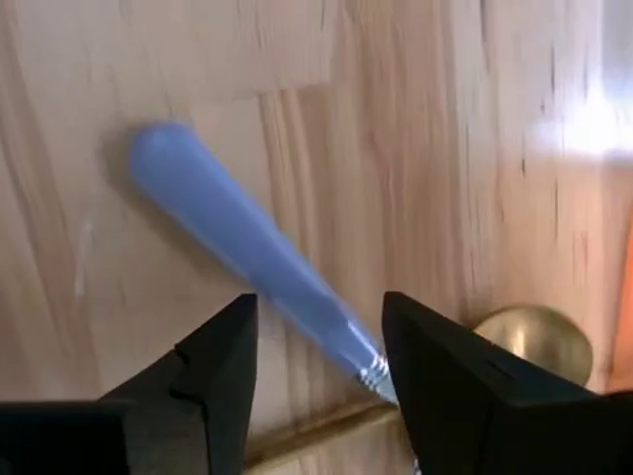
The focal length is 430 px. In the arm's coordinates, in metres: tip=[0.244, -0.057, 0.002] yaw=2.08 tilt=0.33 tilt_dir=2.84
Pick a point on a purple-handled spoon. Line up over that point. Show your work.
Purple-handled spoon: at (228, 231)
Going straight down, the gripper lands at: (307, 296)
Gap right in the image ≈ -0.022 m
Gap up in the image ≈ 0.019 m
Image right, in the arm's axes = (cos(yaw), sin(yaw)) = (cos(2.08), sin(2.08)) = (-0.487, 0.873)
Image up, in the arm's axes = (-sin(yaw), cos(yaw)) = (-0.873, -0.487)
Move = gap right · image right + gap up · image up = -0.022 · (-0.487, 0.873) + 0.019 · (-0.873, -0.487) = (-0.006, -0.028) m
New position = tip + move = (0.244, -0.057) + (-0.006, -0.028) = (0.238, -0.085) m
Length of the move = √((-0.006)² + (-0.028)²) = 0.029 m
Already lined up (within 0.02 m)? 0.029 ≥ 0.02, so no
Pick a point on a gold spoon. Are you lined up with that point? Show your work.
Gold spoon: at (532, 335)
Going straight down, the gripper lands at: (307, 296)
Gap right in the image ≈ 0.084 m
Gap up in the image ≈ -0.020 m
Image right, in the arm's axes = (cos(yaw), sin(yaw)) = (cos(2.08), sin(2.08)) = (-0.487, 0.873)
Image up, in the arm's axes = (-sin(yaw), cos(yaw)) = (-0.873, -0.487)
Move = gap right · image right + gap up · image up = 0.084 · (-0.487, 0.873) + (-0.020) · (-0.873, -0.487) = (-0.023, 0.083) m
New position = tip + move = (0.244, -0.057) + (-0.023, 0.083) = (0.221, 0.026) m
Length of the move = √((-0.023)² + 0.083²) = 0.086 m
Lined up (within 0.02 m)? 0.086 ≥ 0.02, so no
